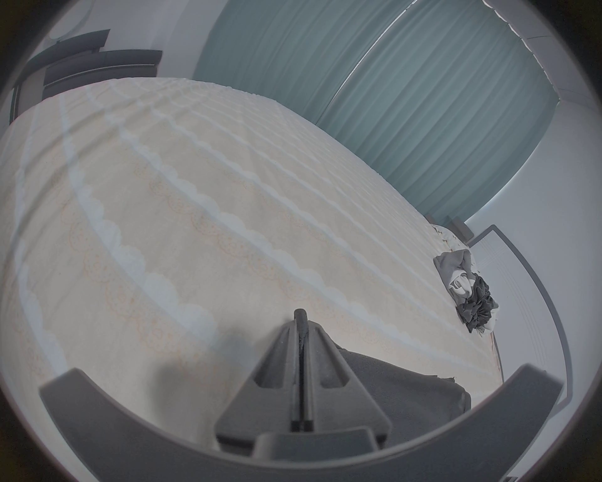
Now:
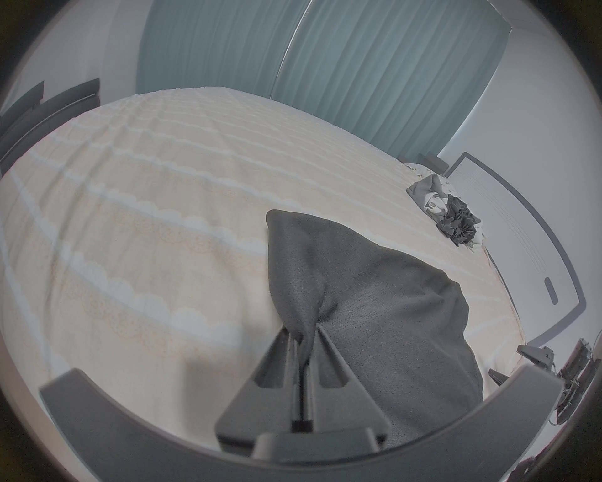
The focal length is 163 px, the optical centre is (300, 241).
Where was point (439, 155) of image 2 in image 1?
[466, 222]
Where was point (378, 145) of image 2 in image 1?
[409, 199]
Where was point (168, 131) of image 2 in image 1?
[192, 127]
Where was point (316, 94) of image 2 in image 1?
[361, 133]
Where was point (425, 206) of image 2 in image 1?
[450, 284]
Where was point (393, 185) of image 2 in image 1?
[421, 251]
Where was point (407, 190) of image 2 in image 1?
[435, 260]
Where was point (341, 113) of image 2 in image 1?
[382, 157]
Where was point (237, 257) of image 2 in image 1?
[206, 366]
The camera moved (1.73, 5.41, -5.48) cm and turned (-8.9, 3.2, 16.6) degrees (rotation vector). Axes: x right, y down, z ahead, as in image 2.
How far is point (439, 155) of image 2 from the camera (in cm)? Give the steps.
Same point in image 1: (466, 222)
Lens distortion: too large to triangulate
Estimated depth: about 124.8 cm
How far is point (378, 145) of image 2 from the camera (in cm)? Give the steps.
Same point in image 1: (409, 199)
Lens distortion: too large to triangulate
Estimated depth: about 134.5 cm
